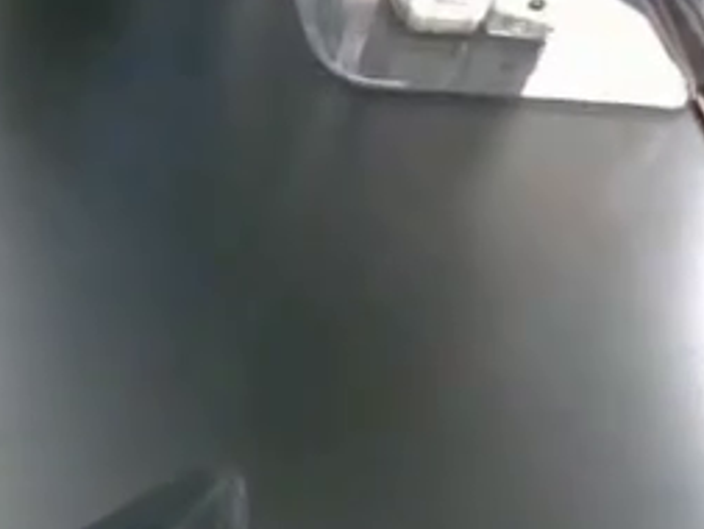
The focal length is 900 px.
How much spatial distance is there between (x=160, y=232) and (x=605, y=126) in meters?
0.25

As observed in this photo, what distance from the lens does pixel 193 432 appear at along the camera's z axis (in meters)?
0.30

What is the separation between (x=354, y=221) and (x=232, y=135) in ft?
0.21

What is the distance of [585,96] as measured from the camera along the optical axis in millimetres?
488

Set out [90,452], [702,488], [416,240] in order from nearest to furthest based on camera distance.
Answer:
1. [90,452]
2. [702,488]
3. [416,240]

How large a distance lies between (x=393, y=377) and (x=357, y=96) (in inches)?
6.17

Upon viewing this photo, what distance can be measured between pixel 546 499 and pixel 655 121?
0.851ft

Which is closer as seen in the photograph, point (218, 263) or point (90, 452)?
point (90, 452)

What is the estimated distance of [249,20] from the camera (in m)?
0.45

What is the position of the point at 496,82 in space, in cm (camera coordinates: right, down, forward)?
(7.5, -9.3, 47.1)

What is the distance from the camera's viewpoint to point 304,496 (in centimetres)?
30.0

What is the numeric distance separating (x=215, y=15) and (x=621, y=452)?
0.900 ft

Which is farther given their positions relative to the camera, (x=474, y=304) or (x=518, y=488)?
(x=474, y=304)

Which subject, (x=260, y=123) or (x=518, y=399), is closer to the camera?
(x=518, y=399)

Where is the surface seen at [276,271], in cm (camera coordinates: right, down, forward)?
(-2.8, 0.3, 35.8)

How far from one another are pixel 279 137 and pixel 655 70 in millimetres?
242

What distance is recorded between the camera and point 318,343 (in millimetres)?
341

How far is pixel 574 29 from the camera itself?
0.50 m

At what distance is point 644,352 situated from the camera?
386mm

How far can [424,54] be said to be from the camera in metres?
0.47

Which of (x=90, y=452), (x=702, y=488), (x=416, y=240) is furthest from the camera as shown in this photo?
(x=416, y=240)

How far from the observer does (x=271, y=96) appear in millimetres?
422

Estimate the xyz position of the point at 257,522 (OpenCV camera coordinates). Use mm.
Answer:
(-30, 83, 290)
